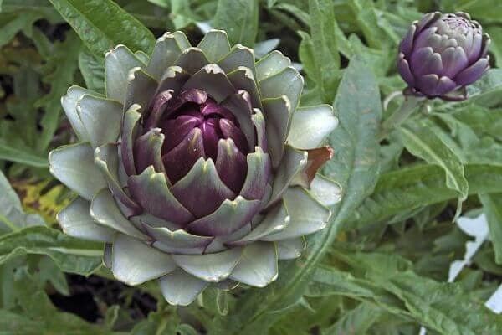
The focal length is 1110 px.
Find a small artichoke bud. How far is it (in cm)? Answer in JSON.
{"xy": [443, 55], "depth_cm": 56.9}
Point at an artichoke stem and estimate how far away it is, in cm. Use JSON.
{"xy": [400, 115], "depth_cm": 61.9}
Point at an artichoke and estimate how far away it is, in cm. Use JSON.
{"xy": [195, 166], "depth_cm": 46.2}
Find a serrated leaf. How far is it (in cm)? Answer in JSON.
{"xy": [436, 155], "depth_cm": 60.9}
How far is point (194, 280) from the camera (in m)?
0.49
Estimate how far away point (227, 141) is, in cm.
47.0
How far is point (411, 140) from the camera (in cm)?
62.7
